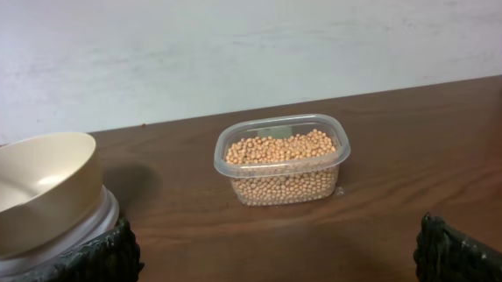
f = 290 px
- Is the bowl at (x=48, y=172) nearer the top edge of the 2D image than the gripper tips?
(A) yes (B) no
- A
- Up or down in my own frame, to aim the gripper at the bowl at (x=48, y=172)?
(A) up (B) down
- B
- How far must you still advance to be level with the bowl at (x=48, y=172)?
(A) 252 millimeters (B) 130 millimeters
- A
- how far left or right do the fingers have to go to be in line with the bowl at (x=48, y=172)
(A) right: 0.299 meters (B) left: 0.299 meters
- B
